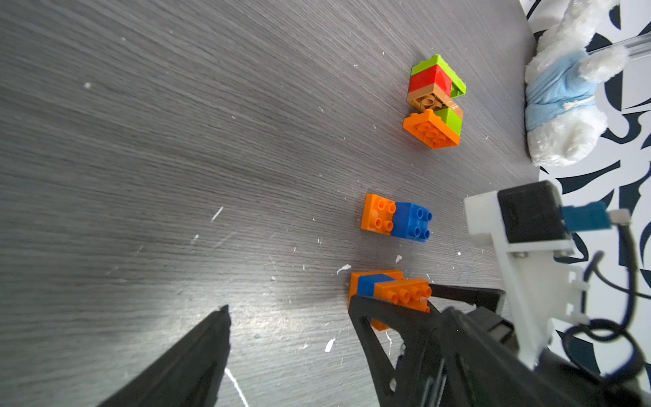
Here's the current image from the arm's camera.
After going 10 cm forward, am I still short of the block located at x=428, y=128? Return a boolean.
true
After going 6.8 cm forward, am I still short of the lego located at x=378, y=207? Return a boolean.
true
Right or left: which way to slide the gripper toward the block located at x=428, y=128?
right
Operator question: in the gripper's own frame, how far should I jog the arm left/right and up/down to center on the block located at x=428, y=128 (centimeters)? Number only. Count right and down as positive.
(+10.2, -4.0)
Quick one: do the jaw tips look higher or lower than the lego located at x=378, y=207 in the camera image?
lower
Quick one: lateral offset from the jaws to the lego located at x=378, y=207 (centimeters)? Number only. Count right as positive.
+4.3
